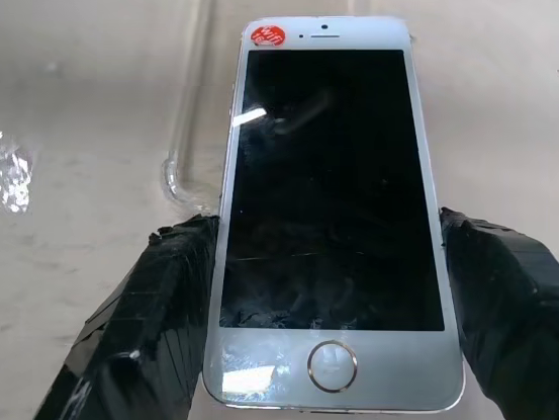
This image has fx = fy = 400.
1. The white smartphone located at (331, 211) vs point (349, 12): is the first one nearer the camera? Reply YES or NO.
YES
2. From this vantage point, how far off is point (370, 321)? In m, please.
Roughly 0.090m
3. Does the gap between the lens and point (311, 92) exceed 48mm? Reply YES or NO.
YES
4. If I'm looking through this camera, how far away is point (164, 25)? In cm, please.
Roughly 13.0cm
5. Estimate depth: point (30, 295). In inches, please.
Roughly 4.0in
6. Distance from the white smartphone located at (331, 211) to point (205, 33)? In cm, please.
Roughly 7.7cm
